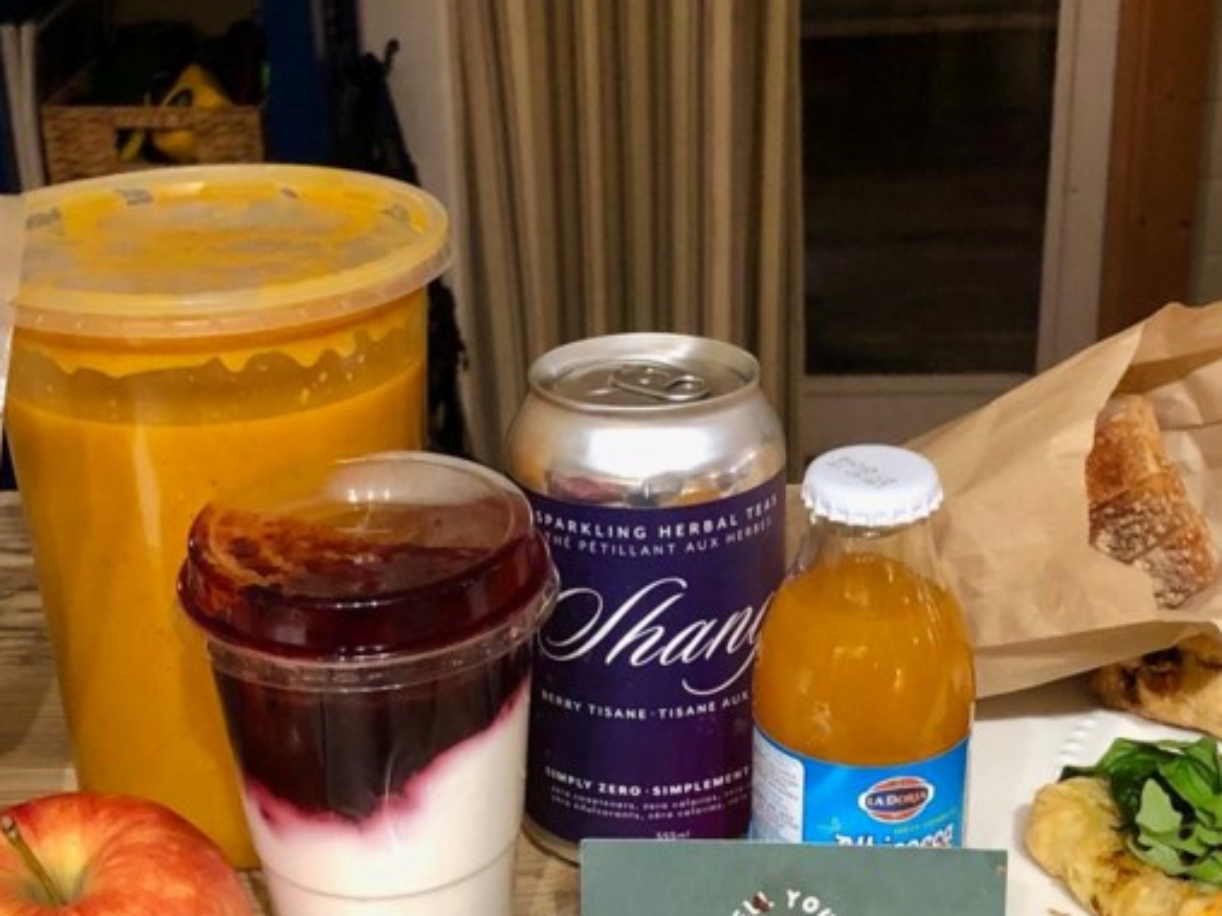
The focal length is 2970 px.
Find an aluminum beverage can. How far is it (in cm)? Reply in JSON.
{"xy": [647, 584], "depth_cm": 68.2}
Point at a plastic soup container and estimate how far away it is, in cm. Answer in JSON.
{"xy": [196, 418], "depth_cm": 68.8}
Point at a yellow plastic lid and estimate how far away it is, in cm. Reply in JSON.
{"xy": [225, 249], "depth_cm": 72.8}
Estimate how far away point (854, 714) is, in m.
0.666
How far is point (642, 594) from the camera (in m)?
0.683
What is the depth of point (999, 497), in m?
0.775
